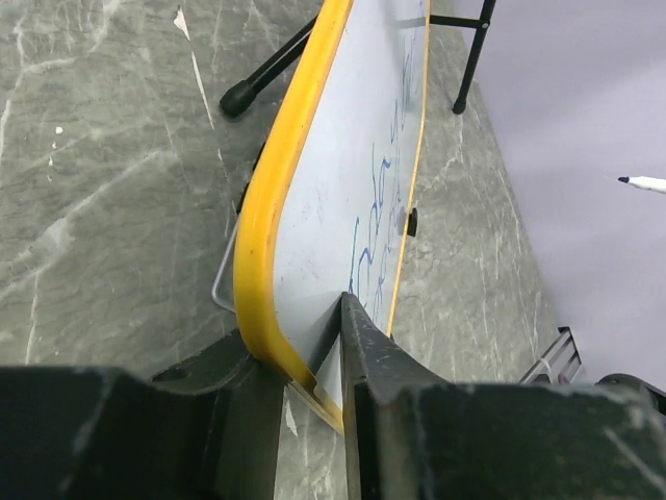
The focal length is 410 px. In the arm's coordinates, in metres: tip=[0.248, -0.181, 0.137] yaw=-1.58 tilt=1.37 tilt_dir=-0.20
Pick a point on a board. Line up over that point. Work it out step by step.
Board: pixel (323, 229)
Going straight down, the gripper lands at: (315, 300)
Error right in the picture: about -0.022 m
Error up in the picture: about 0.011 m
Picture right, in the arm's axes = (cos(yaw), sin(yaw)) = (cos(-1.58), sin(-1.58)) = (-0.009, -1.000)
Picture up, in the arm's axes = (-sin(yaw), cos(yaw)) = (1.000, -0.009)
Move = error right * picture right + error up * picture up = -0.022 * (-0.009, -1.000) + 0.011 * (1.000, -0.009) = (0.011, 0.022) m
New position = tip + move = (0.248, -0.181) + (0.011, 0.022) = (0.259, -0.159) m
Length of the move = sqrt(0.011^2 + 0.022^2) = 0.025 m
Lined up before the move (within 0.02 m)? 0.025 >= 0.02, so no
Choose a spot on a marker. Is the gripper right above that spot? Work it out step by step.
Marker: pixel (643, 182)
Going straight down, the gripper lands at: (315, 300)
Error right in the picture: about 0.210 m
Error up in the picture: about 0.108 m
Picture right, in the arm's axes = (cos(yaw), sin(yaw)) = (cos(-1.58), sin(-1.58)) = (-0.009, -1.000)
Picture up, in the arm's axes = (-sin(yaw), cos(yaw)) = (1.000, -0.009)
Move = error right * picture right + error up * picture up = 0.210 * (-0.009, -1.000) + 0.108 * (1.000, -0.009) = (0.106, -0.211) m
New position = tip + move = (0.248, -0.181) + (0.106, -0.211) = (0.354, -0.392) m
Length of the move = sqrt(0.106^2 + (-0.211)^2) = 0.236 m
Lined up (within 0.02 m)? 0.236 >= 0.02, so no
